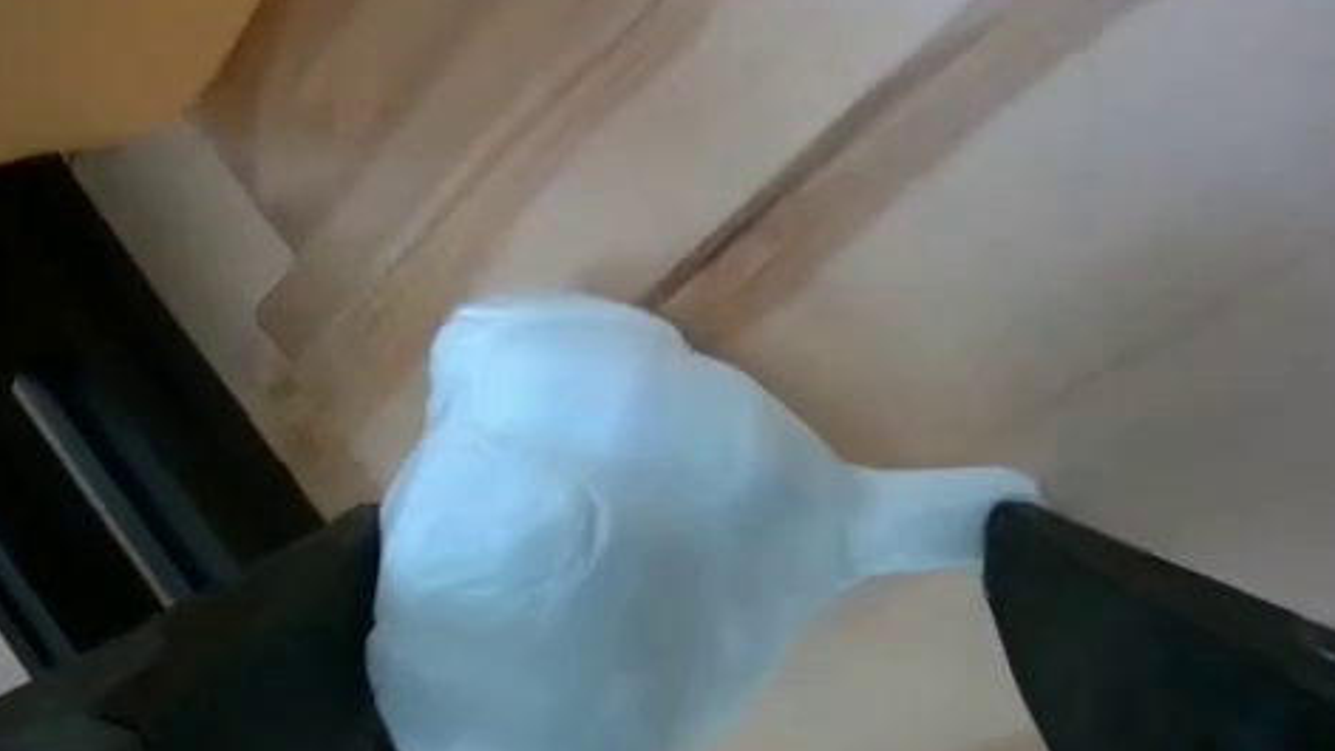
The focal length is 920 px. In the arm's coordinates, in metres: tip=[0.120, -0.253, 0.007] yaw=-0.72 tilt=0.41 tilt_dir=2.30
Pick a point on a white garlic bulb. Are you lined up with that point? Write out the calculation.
White garlic bulb: at (579, 539)
Where the gripper would land: (697, 552)
Gap right in the picture ≈ -0.007 m
Gap up in the picture ≈ 0.009 m
Picture right, in the arm's axes = (cos(yaw), sin(yaw)) = (cos(-0.72), sin(-0.72)) = (0.752, -0.659)
Picture up, in the arm's axes = (-sin(yaw), cos(yaw)) = (0.659, 0.752)
Move = gap right × picture right + gap up × picture up = -0.007 × (0.752, -0.659) + 0.009 × (0.659, 0.752) = (0.001, 0.011) m
Target = tip + move = (0.120, -0.253) + (0.001, 0.011) = (0.121, -0.242) m
Distance to move = √(0.001² + 0.011²) = 0.011 m
Lined up (within 0.02 m)? 0.011 < 0.02, so yes
